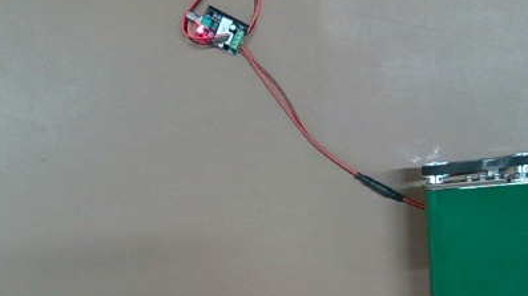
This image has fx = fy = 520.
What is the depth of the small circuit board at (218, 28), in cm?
54.2
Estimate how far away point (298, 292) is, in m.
0.604
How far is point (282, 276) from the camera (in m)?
0.601
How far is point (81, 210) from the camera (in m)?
0.593
